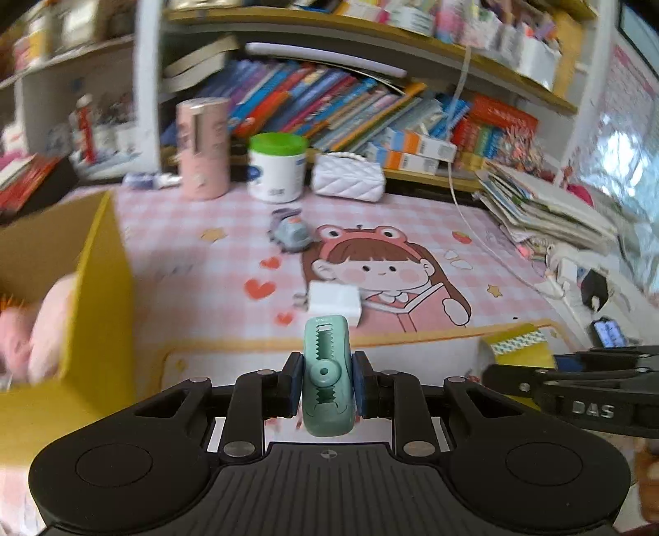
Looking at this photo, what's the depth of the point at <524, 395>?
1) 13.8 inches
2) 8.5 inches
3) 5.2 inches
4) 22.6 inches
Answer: 3) 5.2 inches
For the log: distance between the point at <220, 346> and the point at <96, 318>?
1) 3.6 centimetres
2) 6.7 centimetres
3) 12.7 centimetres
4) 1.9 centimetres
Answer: 3) 12.7 centimetres
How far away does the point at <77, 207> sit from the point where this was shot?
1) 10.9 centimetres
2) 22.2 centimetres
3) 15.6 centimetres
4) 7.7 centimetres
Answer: 2) 22.2 centimetres
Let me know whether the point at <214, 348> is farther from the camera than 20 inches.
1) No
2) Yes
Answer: 1) No
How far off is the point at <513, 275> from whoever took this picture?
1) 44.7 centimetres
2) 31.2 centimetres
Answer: 1) 44.7 centimetres
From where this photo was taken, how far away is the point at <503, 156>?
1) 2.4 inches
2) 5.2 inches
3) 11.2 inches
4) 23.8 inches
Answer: 4) 23.8 inches
